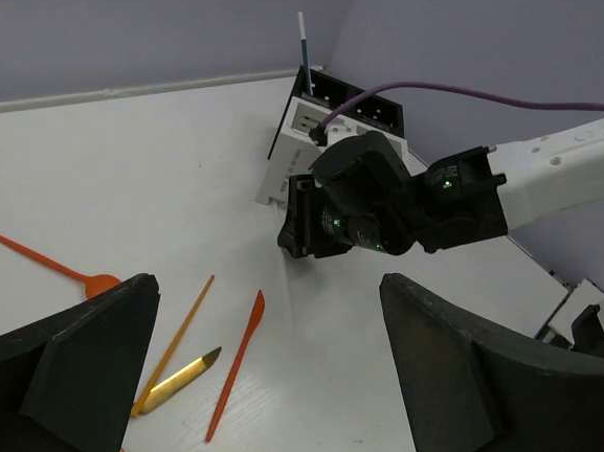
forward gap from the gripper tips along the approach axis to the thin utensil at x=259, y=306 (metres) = 0.165
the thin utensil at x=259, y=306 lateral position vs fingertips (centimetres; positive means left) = 2.5
